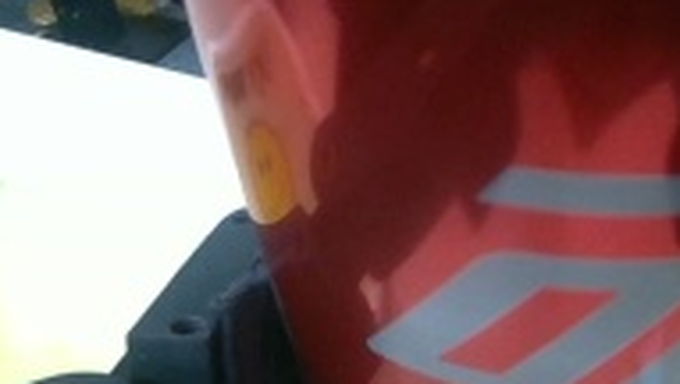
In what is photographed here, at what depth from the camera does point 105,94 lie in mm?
531

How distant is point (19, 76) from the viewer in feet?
1.82

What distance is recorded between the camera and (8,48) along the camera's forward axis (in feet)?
1.92

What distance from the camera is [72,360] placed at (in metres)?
0.29

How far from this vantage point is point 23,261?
0.26 metres

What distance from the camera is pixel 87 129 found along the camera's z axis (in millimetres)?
502

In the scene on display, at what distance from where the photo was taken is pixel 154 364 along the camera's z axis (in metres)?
0.07

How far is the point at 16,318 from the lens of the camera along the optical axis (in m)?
0.28

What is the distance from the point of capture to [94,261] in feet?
0.83
